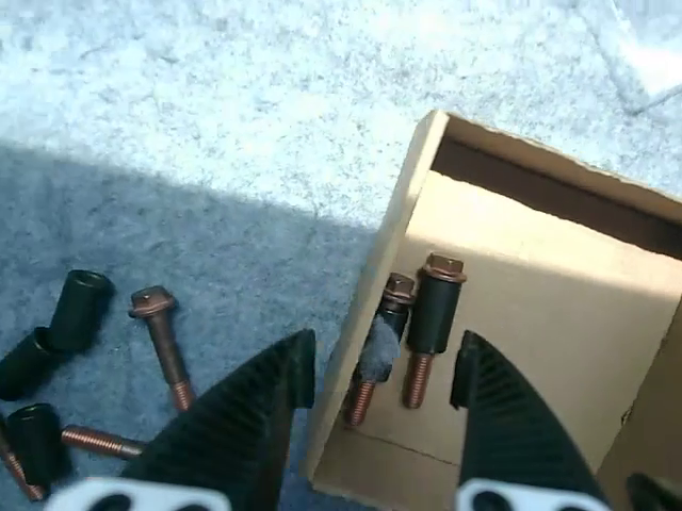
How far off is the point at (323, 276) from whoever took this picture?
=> ~0.224 m
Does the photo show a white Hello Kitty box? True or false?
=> False
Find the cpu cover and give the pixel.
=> Not in frame
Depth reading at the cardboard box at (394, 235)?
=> ~0.171 m
